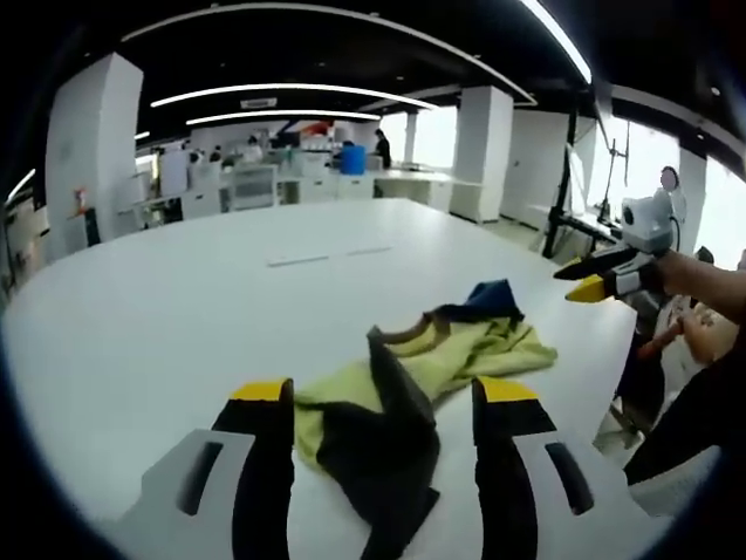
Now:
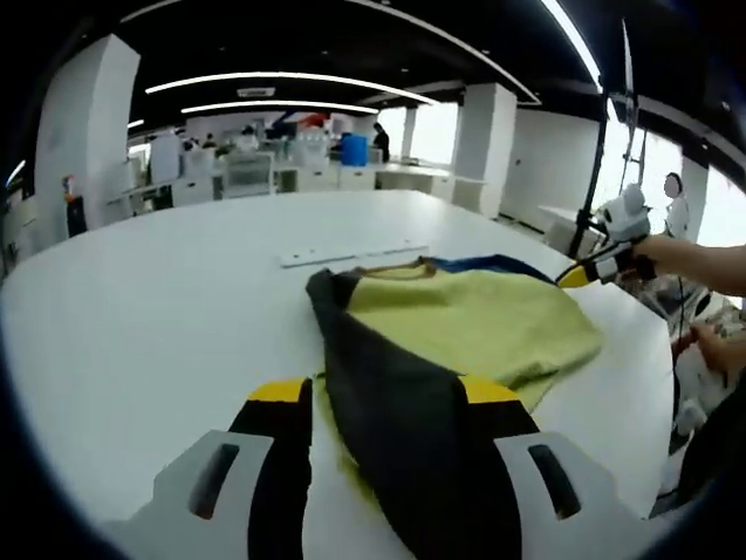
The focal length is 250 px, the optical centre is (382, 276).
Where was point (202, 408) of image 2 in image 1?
[210, 350]
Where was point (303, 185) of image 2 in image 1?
[305, 195]
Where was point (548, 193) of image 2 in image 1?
[548, 194]
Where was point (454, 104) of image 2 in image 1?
[454, 108]
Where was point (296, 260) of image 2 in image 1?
[283, 260]
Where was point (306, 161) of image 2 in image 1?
[307, 171]
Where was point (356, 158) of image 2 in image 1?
[354, 167]
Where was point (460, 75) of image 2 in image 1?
[456, 79]
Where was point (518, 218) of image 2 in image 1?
[518, 219]
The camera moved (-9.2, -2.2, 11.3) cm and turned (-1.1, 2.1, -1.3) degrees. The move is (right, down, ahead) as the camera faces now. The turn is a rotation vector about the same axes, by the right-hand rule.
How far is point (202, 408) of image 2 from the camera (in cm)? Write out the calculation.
In image 1: (210, 350)
Lens distortion: too large to triangulate
Depth ≈ 14.5 cm
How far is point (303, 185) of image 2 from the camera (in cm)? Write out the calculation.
In image 1: (305, 195)
Lens distortion: too large to triangulate
Depth ≈ 203.5 cm
